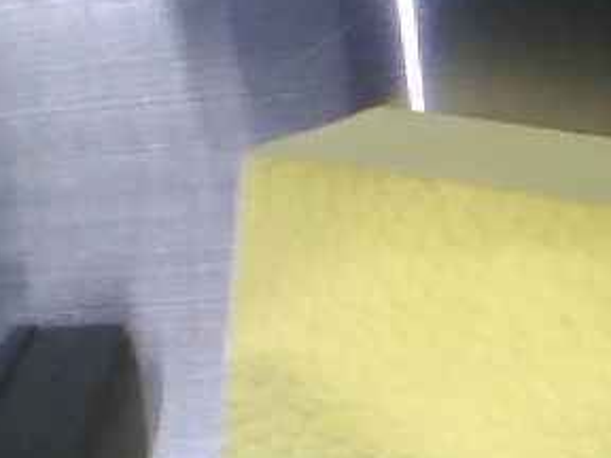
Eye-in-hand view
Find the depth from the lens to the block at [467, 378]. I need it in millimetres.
The depth is 107 mm.

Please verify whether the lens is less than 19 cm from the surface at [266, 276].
Yep.

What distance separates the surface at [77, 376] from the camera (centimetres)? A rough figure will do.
10 cm from the camera.

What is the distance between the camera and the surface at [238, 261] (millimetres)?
Roughly 116 mm from the viewpoint.

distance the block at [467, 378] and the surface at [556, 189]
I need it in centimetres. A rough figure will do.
Around 2 cm, point to point.

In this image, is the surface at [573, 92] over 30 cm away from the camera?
Nope.

